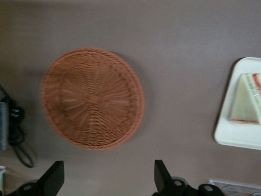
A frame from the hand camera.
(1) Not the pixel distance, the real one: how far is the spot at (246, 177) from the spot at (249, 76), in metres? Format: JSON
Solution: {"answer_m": 0.334}
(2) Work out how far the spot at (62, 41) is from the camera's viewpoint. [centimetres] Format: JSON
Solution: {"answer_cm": 45.4}
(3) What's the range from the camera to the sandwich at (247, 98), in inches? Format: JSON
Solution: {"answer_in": 17.8}
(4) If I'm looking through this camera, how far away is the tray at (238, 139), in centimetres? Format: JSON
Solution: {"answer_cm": 48.7}
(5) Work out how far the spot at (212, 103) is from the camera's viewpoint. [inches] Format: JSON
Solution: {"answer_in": 18.4}
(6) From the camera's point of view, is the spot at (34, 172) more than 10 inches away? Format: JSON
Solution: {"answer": true}
